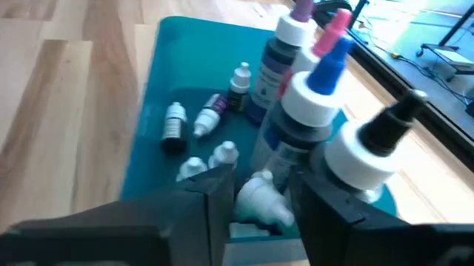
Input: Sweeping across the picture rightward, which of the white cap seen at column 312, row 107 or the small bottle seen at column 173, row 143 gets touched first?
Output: the small bottle
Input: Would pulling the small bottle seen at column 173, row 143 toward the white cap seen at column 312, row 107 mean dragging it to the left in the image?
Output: no
